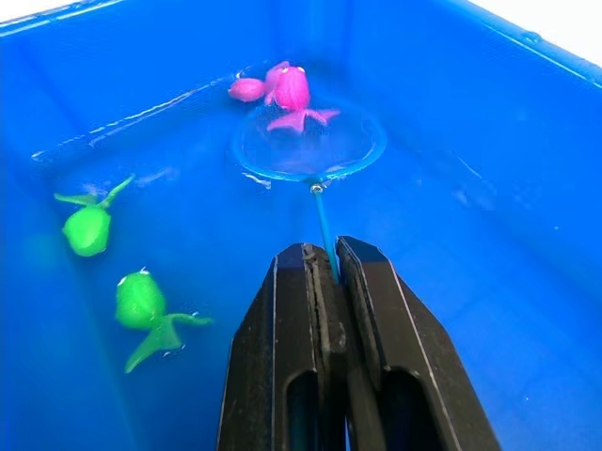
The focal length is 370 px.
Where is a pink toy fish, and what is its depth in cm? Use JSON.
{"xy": [292, 94], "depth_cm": 19.2}
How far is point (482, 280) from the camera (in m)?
0.160
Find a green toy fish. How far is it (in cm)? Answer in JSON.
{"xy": [141, 301], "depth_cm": 14.2}
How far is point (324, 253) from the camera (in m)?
0.087
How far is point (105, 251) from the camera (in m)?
0.172
